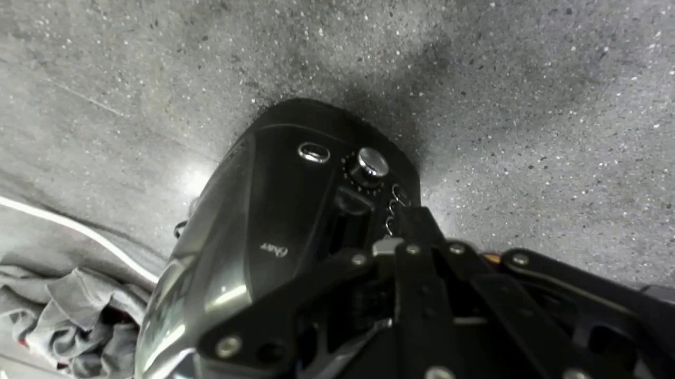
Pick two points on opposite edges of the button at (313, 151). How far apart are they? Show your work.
True span ≈ 2.2 cm
Edge pixels: (298, 147), (329, 157)
Span in pixels = √((329 − 298)² + (157 − 147)²) = 33 px
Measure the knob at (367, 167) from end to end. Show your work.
True span ≈ 2.5 cm
Edge pixels: (355, 156), (381, 179)
Span in pixels = √((381 − 355)² + (179 − 156)²) = 35 px
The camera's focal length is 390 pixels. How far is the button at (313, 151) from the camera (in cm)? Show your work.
Distance from the camera = focal length × true span / span in pixels = 390 × 2.2 / 33 = 26.0 cm
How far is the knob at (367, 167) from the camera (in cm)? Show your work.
Distance from the camera = focal length × true span / span in pixels = 390 × 2.5 / 35 = 27.9 cm
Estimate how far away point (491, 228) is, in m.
0.368
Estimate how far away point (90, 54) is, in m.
0.302
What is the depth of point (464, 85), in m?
0.267
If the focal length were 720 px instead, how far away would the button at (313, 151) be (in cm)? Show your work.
Distance from the camera = focal length × true span / span in pixels = 720 × 2.2 / 33 = 48.0 cm
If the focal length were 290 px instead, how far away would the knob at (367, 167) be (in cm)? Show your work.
Distance from the camera = focal length × true span / span in pixels = 290 × 2.5 / 35 = 20.7 cm
